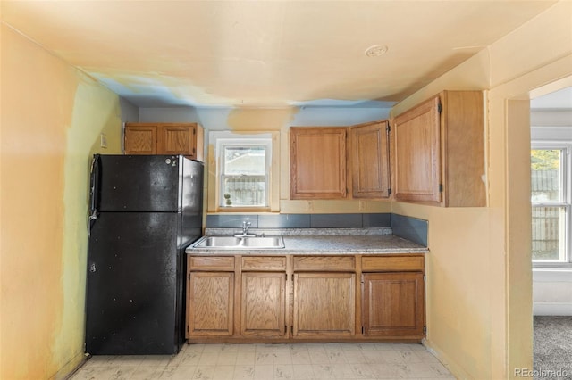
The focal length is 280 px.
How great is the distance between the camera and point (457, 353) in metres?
2.08

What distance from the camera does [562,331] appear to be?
2.75 metres

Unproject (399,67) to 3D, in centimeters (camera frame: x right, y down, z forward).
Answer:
(86, -93, 209)

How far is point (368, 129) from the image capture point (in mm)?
2711

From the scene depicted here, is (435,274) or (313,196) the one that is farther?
(313,196)

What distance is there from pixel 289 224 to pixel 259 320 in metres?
1.07

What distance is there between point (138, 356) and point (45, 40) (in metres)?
2.42

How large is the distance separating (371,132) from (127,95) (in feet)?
7.94

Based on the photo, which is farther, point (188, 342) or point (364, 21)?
point (188, 342)

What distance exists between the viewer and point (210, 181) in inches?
125

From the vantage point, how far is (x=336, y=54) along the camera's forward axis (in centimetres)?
191

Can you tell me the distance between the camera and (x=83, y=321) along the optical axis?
2234mm

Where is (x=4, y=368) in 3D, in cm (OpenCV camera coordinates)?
(-159, 102, 157)

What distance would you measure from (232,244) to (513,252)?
2353mm

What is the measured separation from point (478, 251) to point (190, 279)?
2.25 meters

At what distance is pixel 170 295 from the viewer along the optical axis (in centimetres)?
227

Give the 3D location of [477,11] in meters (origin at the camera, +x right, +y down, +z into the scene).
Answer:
(0.99, -0.92, 1.43)

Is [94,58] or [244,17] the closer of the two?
[244,17]

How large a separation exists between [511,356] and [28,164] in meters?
3.17

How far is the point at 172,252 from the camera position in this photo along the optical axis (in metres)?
2.27

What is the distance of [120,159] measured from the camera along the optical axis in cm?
227

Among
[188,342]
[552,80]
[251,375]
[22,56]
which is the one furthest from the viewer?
[188,342]

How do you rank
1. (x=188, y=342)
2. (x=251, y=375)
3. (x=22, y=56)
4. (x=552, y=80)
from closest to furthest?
(x=552, y=80) → (x=22, y=56) → (x=251, y=375) → (x=188, y=342)
